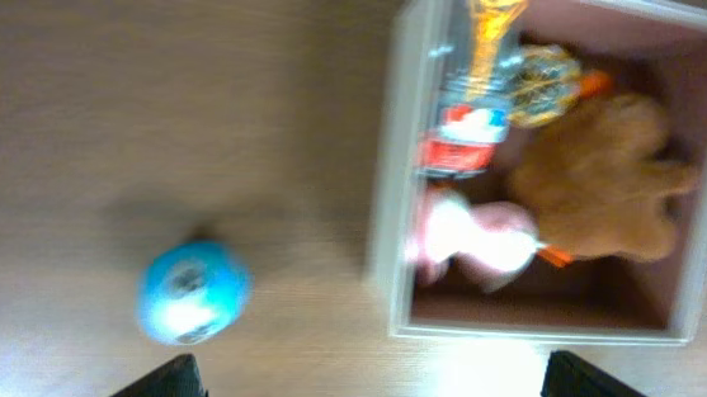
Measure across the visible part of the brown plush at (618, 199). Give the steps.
Physical size ≈ 10.7 cm
Edges: (562, 116), (658, 258)
Size in the image = √((658 - 562)² + (258 - 116)²) = 171 px
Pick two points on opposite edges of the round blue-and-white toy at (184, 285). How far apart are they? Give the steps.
Physical size ≈ 5.6 cm
Edges: (164, 254), (216, 333)
Size in the image = √((216 - 164)² + (333 - 254)²) = 95 px
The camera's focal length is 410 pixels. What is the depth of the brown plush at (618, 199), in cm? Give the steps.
Depth = focal length · physical size / size in the image = 410 · 10.7 / 171 = 25.7 cm
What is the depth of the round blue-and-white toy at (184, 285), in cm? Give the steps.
Depth = focal length · physical size / size in the image = 410 · 5.6 / 95 = 24.2 cm
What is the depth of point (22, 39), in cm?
24.5
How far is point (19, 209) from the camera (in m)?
0.257
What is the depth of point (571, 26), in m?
0.256
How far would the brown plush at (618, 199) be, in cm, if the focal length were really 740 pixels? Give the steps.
Depth = focal length · physical size / size in the image = 740 · 10.7 / 171 = 46.3 cm
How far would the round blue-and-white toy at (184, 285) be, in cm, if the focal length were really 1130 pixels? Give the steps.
Depth = focal length · physical size / size in the image = 1130 · 5.6 / 95 = 66.6 cm
